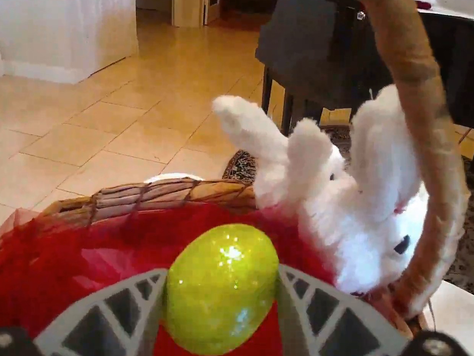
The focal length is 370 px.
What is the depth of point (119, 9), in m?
3.188
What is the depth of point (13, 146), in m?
1.995
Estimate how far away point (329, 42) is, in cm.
107.3
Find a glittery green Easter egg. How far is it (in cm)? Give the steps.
Position in the image: (221, 288)
Endpoints: (216, 355), (225, 224)
Span in the image = sqrt((225 - 216)^2 + (355 - 224)^2) = 131 px
Real span: about 4.2 cm
Distance from the camera = focal length * real span / span in the image = 370 * 4.2 / 131 = 11.9 cm
